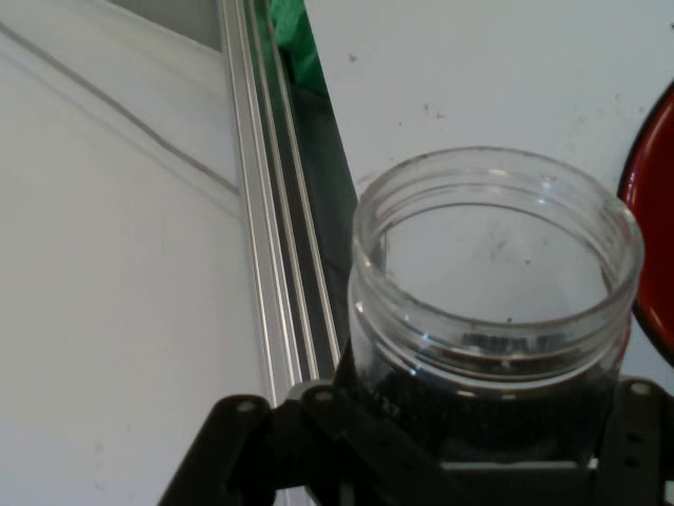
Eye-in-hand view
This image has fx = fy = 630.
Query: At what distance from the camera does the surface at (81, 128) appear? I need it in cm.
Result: 69.1 cm.
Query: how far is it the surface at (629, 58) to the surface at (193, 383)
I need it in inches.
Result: 17.1 in.
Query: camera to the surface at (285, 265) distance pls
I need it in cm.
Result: 61.6 cm.
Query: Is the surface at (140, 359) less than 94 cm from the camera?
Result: Yes.
